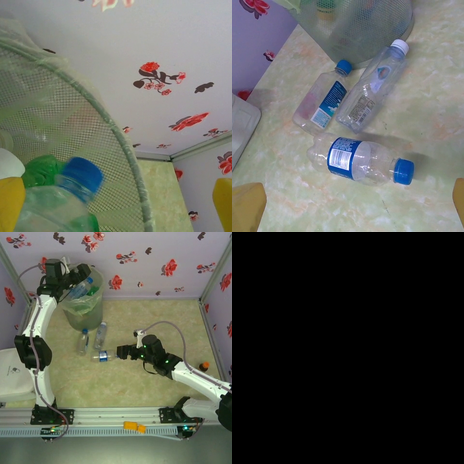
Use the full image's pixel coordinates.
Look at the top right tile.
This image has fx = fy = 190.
[INFO] the blue-labelled bottle at 358,161 depth (from camera): 243 mm
[INFO] fingertip-to-blue-labelled bottle at 358,161 lateral offset: Right: 3 mm
